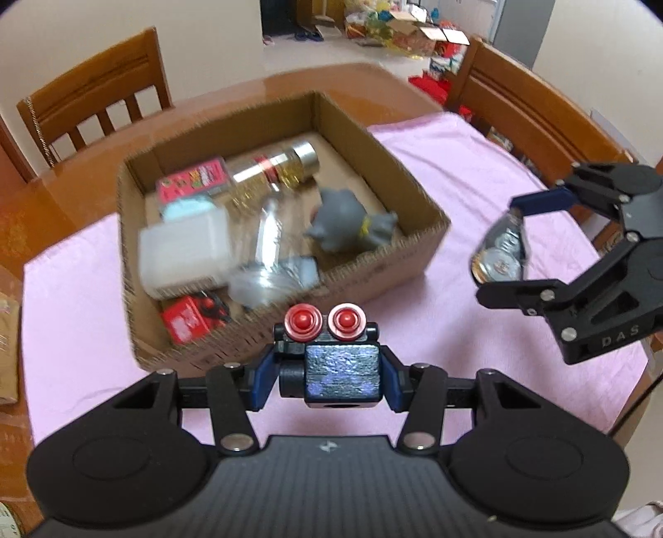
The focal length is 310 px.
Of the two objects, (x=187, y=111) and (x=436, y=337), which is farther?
(x=187, y=111)

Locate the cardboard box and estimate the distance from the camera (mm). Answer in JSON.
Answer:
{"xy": [419, 253], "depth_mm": 237}

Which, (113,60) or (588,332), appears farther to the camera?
(113,60)

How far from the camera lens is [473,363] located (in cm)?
25.3

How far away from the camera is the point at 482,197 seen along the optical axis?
0.344 m

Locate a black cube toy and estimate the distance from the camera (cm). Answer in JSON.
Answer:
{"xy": [338, 371], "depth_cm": 13.1}

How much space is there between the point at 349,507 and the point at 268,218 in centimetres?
22.3

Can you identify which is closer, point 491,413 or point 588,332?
point 491,413

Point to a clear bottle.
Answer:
[263,191]

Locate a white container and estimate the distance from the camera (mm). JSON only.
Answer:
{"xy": [185, 253], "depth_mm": 228}

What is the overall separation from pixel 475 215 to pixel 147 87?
757mm

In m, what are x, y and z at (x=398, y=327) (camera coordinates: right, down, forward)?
(0.063, 0.043, 0.269)

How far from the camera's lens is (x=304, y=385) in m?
0.132

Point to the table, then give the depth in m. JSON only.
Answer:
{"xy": [90, 177], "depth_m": 0.362}

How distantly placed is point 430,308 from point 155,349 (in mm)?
238

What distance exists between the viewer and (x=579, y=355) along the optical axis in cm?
10.8

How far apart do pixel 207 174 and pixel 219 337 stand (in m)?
0.218

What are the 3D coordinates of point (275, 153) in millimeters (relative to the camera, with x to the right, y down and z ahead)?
(-52, -125, 289)

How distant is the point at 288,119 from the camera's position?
1.148 feet

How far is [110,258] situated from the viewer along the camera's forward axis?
290 mm

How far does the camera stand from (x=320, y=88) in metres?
0.477

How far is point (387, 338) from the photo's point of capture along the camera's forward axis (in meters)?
0.264
